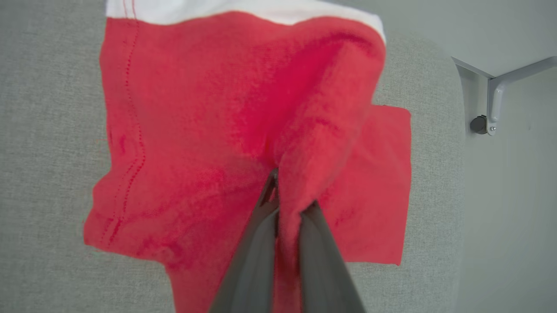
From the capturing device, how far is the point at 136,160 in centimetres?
16.6

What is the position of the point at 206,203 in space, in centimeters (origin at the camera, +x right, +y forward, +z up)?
(-5.6, 16.9, -3.8)

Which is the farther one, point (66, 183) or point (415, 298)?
point (415, 298)

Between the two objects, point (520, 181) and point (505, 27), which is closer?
point (505, 27)

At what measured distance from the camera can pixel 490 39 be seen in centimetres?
54.5

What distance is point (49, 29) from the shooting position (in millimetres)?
170

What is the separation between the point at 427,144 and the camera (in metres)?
0.261

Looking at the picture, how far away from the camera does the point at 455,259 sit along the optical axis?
0.248 metres

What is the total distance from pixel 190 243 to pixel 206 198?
0.118ft

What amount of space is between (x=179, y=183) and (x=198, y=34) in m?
0.118

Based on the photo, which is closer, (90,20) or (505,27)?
(90,20)

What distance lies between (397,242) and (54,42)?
366 millimetres

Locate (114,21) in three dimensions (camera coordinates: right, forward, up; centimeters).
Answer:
(-14.1, 17.9, 11.6)

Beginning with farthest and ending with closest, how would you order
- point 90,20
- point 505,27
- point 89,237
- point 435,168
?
point 505,27
point 435,168
point 90,20
point 89,237

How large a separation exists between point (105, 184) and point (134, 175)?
0.078 ft

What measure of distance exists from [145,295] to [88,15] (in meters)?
0.243

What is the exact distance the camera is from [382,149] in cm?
21.2

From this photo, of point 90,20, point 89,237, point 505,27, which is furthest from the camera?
point 505,27

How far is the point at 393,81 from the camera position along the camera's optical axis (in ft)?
0.835

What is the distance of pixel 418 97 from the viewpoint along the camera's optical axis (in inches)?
10.26

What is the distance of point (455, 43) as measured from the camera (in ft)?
1.894

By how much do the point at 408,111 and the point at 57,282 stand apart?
1.152 ft

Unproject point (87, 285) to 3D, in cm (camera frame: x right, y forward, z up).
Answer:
(-14.7, 15.8, -10.1)
